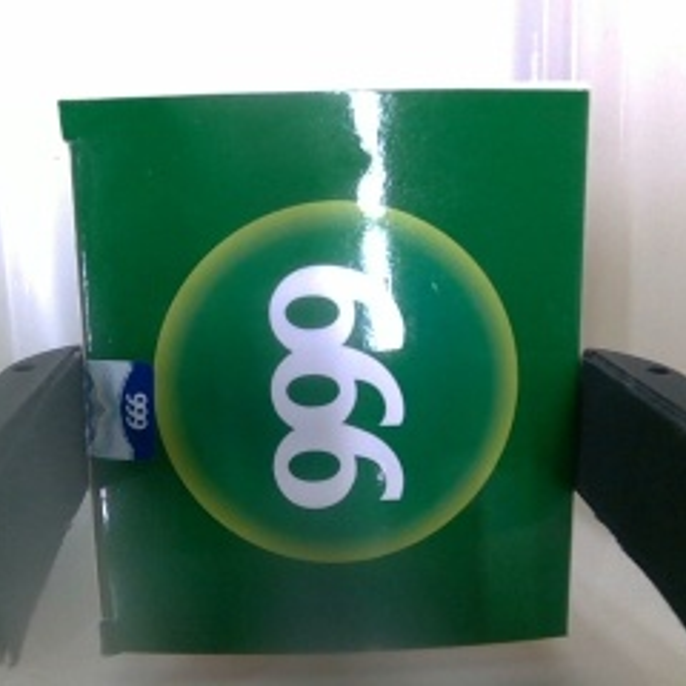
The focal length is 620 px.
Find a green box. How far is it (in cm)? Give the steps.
Location: (330, 235)
Endpoints: (324, 92), (333, 650)
Apparent size = √((333 - 324)² + (650 - 92)²) = 558 px
True size ≈ 7.6 cm
Depth = focal length · true size / apparent size = 620 · 7.6 / 558 = 8.4 cm
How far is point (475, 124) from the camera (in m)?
0.078
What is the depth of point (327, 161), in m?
0.077
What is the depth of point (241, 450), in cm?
8.4
